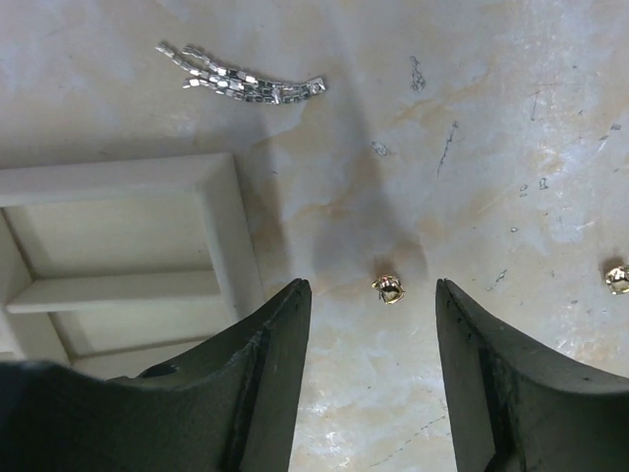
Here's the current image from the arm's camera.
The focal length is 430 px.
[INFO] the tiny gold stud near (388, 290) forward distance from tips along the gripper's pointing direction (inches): 0.4
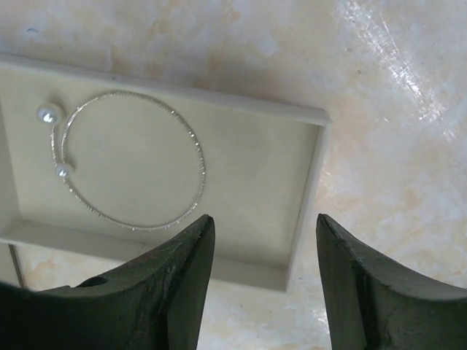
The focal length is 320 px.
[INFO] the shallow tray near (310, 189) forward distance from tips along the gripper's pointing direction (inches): 2.4
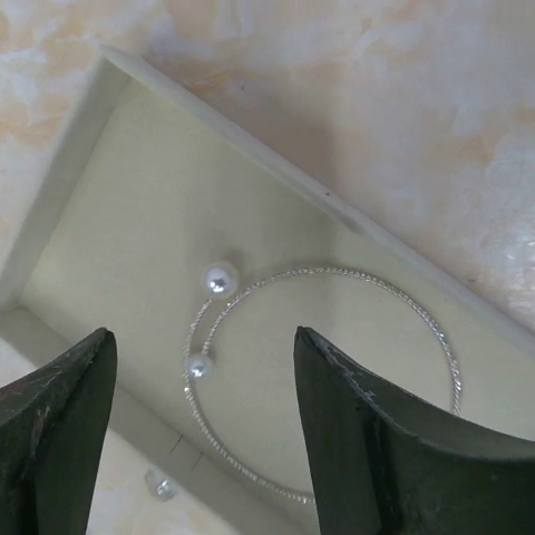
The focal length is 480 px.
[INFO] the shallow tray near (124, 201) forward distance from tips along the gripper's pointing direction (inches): 2.9
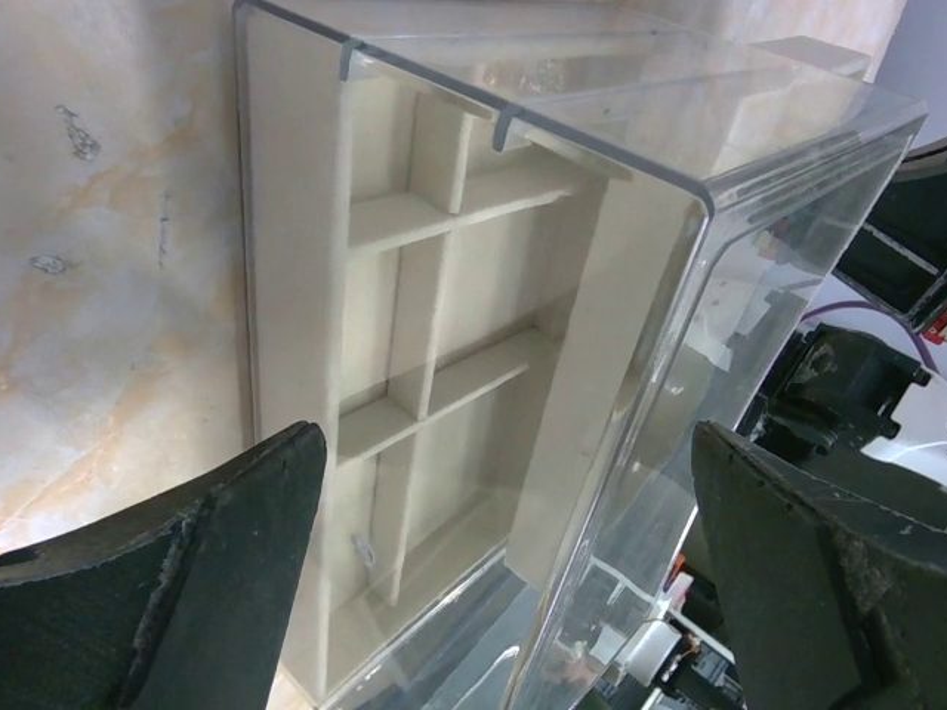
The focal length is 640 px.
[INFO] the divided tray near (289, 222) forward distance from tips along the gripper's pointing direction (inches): 1.1
